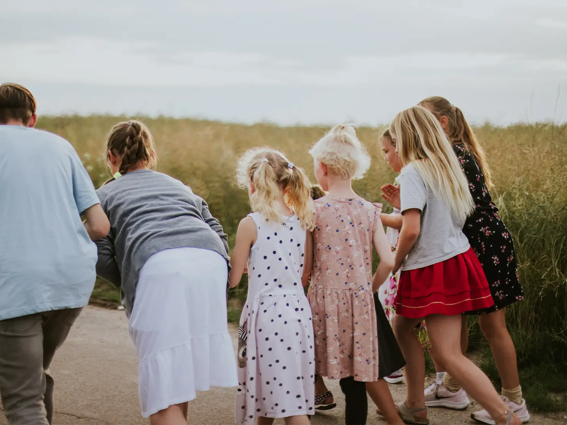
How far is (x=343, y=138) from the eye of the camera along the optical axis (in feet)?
11.7

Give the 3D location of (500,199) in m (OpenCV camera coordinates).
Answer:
(1.92, -0.12, 5.63)

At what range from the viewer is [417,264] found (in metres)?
3.75

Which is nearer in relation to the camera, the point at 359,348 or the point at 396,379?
the point at 359,348

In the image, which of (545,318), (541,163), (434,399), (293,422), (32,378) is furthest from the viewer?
(541,163)

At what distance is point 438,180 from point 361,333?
100 centimetres

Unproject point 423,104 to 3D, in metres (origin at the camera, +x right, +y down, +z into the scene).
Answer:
(0.94, -0.73, 4.24)

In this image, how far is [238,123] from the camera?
17192 millimetres

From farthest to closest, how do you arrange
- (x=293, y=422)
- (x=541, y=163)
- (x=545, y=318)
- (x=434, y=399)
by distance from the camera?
(x=541, y=163), (x=545, y=318), (x=434, y=399), (x=293, y=422)

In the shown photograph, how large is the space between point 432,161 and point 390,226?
0.66 meters

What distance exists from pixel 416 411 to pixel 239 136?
941cm

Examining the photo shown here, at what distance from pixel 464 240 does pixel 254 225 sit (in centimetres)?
133

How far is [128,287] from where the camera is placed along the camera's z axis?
10.0 ft

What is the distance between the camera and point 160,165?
32.0 ft

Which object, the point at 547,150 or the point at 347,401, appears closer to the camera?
the point at 347,401

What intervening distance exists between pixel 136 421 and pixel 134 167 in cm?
169

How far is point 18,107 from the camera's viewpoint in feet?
9.51

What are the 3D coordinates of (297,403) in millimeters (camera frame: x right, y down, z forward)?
(74, 991, 3263)

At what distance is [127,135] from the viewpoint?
128 inches

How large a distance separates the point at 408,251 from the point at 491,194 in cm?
284

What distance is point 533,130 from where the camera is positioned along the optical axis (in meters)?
7.87

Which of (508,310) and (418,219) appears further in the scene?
(508,310)

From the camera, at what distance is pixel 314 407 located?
3.40 meters
